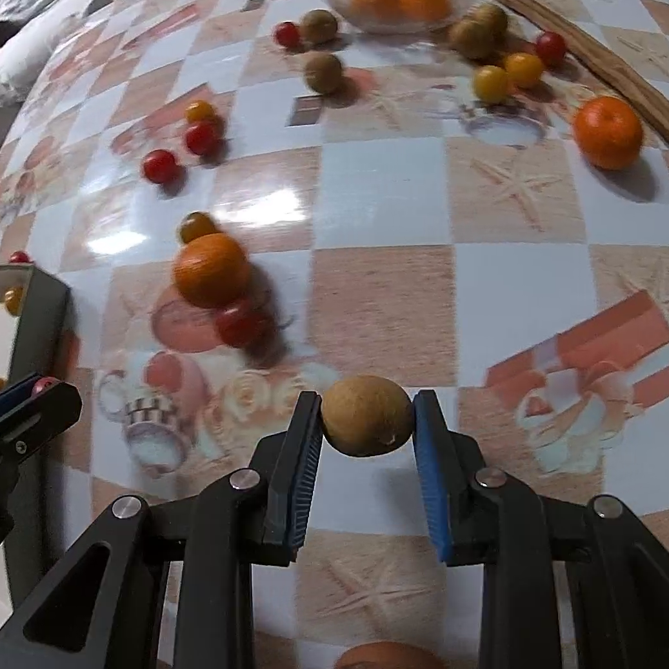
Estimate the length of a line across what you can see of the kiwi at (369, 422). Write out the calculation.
Real size ≈ 2.4 cm
Edge pixels: (362, 375), (374, 456)
Size in the image = sqrt((374 - 362)^2 + (456 - 375)^2) = 82 px
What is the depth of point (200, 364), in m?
0.181
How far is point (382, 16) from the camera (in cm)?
20.1
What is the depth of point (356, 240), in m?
0.185
